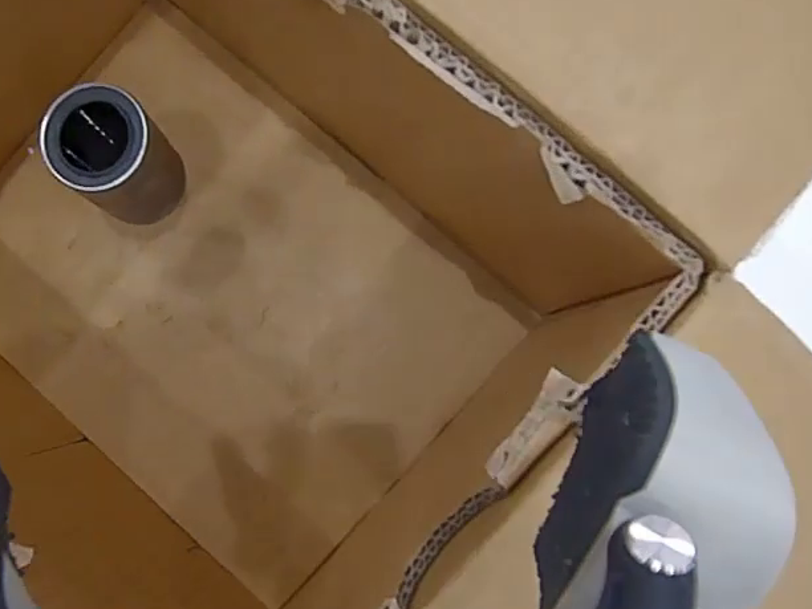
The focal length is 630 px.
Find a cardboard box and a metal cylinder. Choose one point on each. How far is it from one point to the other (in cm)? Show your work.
Cardboard box: at (488, 15), depth ≈ 18.9 cm
Metal cylinder: at (100, 141), depth ≈ 31.6 cm
Offset in the image plane ≈ 16.1 cm
Depth offset = 31.6 − 18.9 = 12.7 cm
Straight-line distance = √(offset in the image plane² + depth offset²) = √(16.1² + 12.7²) = 20.5 cm
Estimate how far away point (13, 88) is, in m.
0.327
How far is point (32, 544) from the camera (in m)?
0.236
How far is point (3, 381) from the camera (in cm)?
33.6
